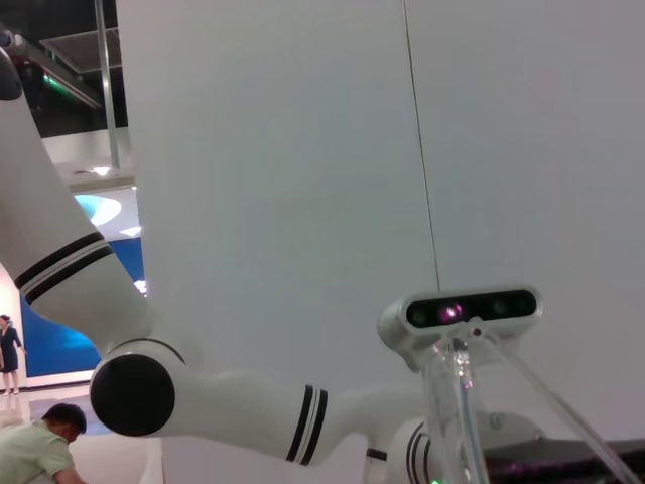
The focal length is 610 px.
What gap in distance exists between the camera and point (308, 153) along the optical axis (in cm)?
77.8

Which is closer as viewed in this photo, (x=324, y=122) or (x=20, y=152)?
(x=20, y=152)

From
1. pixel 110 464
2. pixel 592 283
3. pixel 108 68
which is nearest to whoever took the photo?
pixel 592 283

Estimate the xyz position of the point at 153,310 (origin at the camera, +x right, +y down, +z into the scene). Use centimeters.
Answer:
(-12.9, 4.9, 45.0)

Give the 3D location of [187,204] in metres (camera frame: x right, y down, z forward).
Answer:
(-0.184, -0.052, 0.796)

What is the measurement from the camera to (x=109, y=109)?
5172mm

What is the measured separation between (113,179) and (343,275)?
16.891ft

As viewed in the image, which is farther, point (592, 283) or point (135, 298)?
point (592, 283)

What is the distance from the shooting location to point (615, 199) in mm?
737

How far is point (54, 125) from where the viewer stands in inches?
224.10

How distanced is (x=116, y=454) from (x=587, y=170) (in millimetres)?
3628

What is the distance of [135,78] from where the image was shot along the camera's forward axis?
2.661 ft

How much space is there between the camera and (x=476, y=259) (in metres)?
0.75

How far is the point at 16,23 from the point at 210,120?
4.62 metres

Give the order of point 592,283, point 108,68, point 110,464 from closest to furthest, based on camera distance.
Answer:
point 592,283 → point 110,464 → point 108,68

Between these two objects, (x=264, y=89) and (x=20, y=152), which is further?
(x=264, y=89)

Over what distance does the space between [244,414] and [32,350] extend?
5177 mm

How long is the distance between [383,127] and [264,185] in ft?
0.55

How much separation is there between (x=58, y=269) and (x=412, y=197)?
463 mm

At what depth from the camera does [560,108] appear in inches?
29.35

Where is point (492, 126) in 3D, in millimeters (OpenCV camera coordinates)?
(200, -144, 753)

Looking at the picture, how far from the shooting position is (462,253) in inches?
29.66

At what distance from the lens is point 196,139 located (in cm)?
79.7
